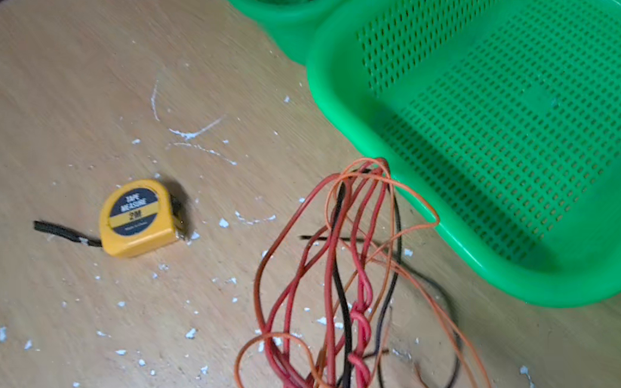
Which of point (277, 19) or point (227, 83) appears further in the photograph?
point (227, 83)

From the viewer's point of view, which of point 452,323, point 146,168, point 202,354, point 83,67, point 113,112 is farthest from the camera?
point 83,67

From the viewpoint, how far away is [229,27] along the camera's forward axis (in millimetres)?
472

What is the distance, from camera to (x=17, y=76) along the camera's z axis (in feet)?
1.63

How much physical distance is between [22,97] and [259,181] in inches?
11.08

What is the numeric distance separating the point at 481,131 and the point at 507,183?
0.05 meters

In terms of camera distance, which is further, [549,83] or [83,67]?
[83,67]

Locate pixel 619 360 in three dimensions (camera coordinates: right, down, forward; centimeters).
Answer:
(22.4, 11.3, 25.4)

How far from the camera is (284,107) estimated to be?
41.1 cm

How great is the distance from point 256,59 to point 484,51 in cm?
23.9

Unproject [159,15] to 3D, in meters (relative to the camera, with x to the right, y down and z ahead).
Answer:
(-0.166, -0.192, 0.499)

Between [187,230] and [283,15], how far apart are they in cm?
19.0

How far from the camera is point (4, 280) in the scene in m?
0.39

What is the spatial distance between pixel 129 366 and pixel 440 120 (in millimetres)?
319

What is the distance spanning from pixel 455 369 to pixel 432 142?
18.0 centimetres

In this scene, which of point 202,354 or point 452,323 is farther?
point 202,354

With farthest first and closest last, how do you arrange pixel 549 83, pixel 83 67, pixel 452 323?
pixel 83 67, pixel 549 83, pixel 452 323

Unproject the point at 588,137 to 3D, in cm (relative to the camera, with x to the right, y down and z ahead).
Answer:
(25.0, -4.8, 32.0)

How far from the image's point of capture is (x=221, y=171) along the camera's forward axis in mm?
393

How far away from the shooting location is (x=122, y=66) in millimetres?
475

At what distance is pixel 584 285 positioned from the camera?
0.19 meters

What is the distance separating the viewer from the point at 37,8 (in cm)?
54.2

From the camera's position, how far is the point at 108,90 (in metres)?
0.46
